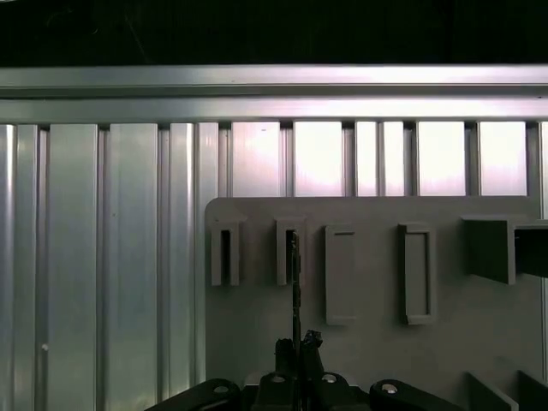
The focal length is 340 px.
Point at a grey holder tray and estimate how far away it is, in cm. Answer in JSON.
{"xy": [421, 286], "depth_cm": 19.8}
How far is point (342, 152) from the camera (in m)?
0.22
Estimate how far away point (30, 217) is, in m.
0.22
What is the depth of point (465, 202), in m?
0.21
